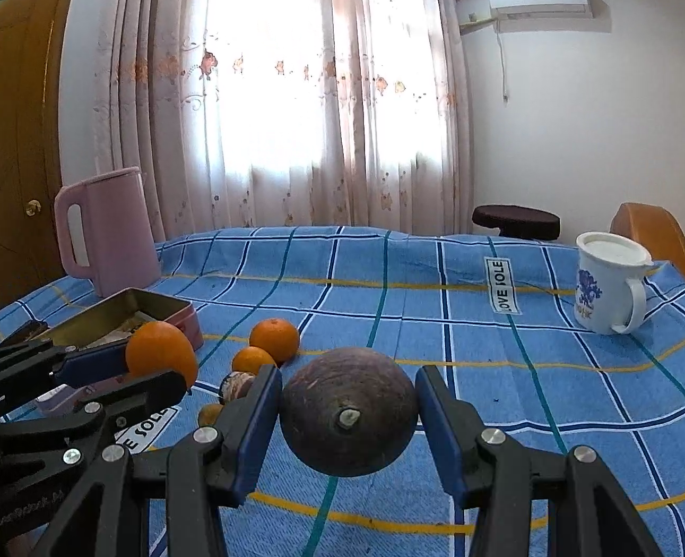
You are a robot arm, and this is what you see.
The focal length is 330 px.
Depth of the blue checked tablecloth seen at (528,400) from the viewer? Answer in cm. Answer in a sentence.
The distance from the camera to the blue checked tablecloth seen at (528,400) is 21.1cm.
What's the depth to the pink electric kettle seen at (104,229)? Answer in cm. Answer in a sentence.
From where the picture was taken, the pink electric kettle seen at (104,229) is about 43.8cm away.
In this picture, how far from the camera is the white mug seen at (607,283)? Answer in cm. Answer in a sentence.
The z-distance from the camera to the white mug seen at (607,283) is 25.9cm.
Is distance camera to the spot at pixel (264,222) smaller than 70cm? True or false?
False
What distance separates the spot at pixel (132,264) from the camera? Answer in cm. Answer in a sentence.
The camera is separated from the spot at pixel (132,264) by 48.0cm.
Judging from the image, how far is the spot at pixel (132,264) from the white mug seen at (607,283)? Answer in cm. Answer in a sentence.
Between the spot at pixel (132,264) and the white mug seen at (607,283), the distance is 68.1cm.
